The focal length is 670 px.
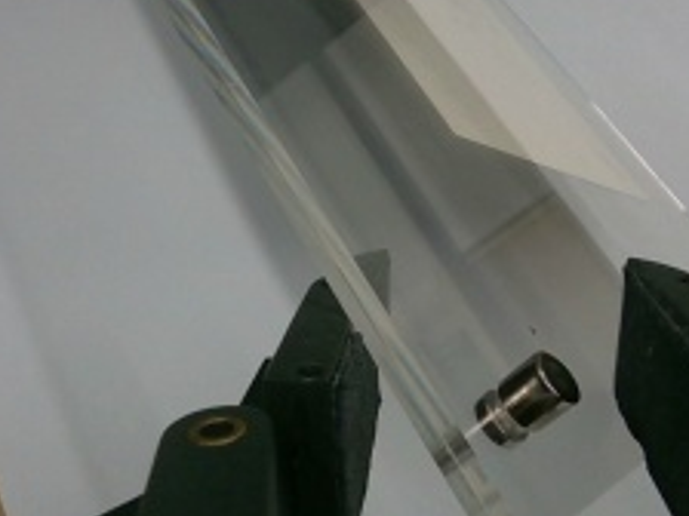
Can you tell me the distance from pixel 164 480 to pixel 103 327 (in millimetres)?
136

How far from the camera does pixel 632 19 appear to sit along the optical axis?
375 mm

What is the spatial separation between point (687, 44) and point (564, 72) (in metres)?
0.115

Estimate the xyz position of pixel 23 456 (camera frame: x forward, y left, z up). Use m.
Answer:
(0.167, 0.074, -0.047)

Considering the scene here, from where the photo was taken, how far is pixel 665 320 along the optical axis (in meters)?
0.082

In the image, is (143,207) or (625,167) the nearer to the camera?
(143,207)

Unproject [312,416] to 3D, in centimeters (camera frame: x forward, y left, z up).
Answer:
(7.3, 0.3, -1.7)

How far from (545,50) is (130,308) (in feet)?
0.793

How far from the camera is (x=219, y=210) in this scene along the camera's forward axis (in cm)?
22.1

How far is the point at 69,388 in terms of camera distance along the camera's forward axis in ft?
0.588

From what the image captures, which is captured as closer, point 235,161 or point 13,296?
point 13,296

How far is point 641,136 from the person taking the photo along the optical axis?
306 mm

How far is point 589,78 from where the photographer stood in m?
0.325

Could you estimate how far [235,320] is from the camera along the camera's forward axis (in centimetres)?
19.9

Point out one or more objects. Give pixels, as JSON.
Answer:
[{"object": "small metal stud", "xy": [527, 397]}]

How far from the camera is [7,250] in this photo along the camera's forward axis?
0.650 feet

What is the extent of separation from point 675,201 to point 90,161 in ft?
0.765

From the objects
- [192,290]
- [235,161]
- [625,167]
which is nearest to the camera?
[192,290]
